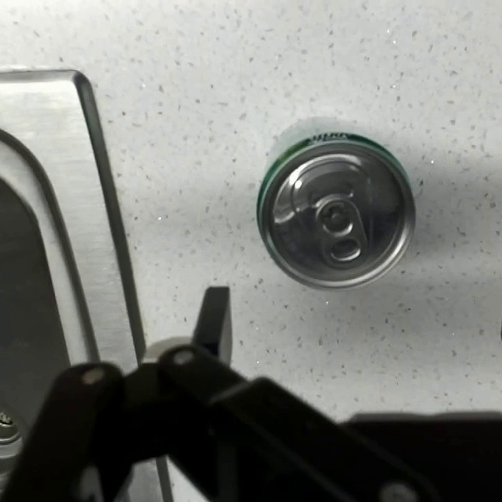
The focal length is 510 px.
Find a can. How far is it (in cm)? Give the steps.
Location: (337, 206)
Opposite edges: (261, 185), (413, 233)
Span in the image = √((413 − 261)² + (233 − 185)²) = 159 px
Physical span ≈ 8.0 cm
Distance = focal length × physical span ÷ span in the image = 510 × 8.0 ÷ 159 = 25.7 cm
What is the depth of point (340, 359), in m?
0.321
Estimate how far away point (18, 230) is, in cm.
30.4
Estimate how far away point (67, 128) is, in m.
0.272
